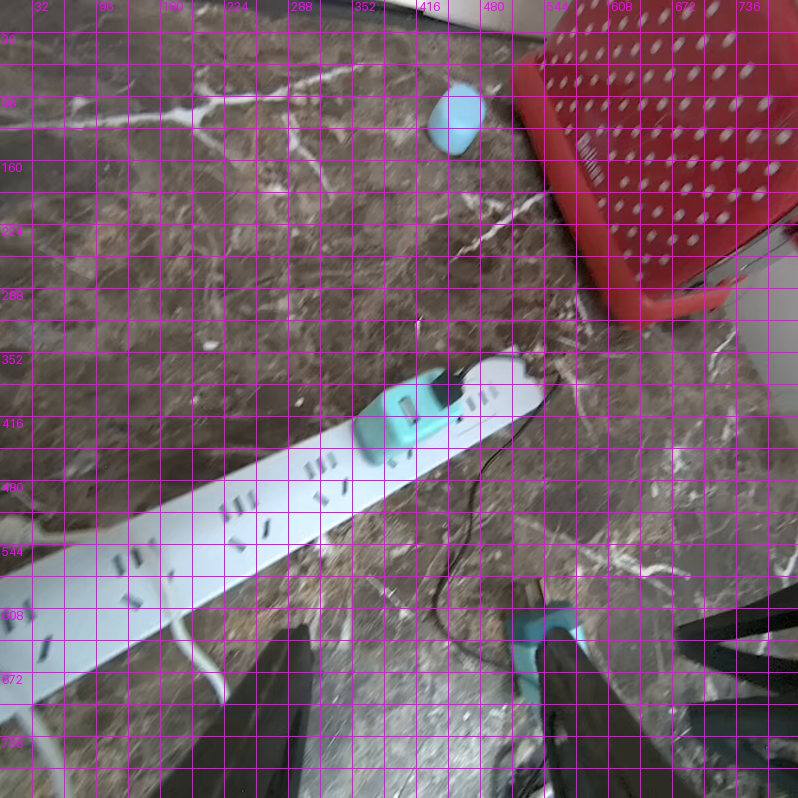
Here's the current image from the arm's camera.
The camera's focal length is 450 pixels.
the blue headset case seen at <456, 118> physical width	4.0 cm
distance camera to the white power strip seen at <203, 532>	19.4 cm
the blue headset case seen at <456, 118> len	5.7 cm
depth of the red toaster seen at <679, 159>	33.4 cm
